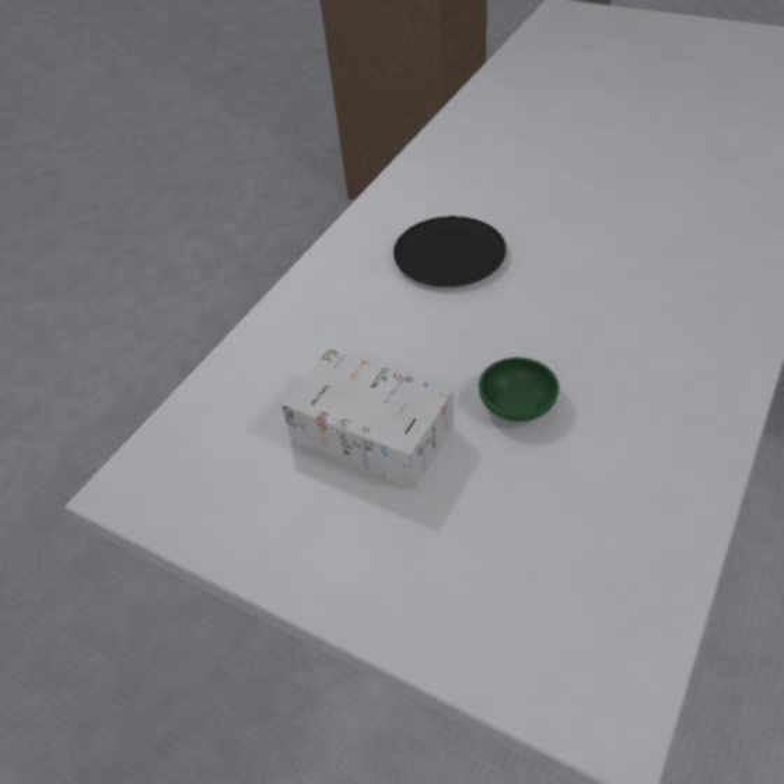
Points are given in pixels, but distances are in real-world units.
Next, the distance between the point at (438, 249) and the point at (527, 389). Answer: 267 mm
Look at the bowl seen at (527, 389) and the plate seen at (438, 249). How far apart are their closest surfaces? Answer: 149 mm
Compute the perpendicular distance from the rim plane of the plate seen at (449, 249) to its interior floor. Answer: 9 mm
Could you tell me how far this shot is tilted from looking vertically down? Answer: 42°
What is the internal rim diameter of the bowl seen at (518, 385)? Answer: 75 mm
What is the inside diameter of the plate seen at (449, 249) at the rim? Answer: 140 mm
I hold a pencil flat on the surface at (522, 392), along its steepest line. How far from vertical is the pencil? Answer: 88°
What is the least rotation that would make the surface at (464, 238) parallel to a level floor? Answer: 0°
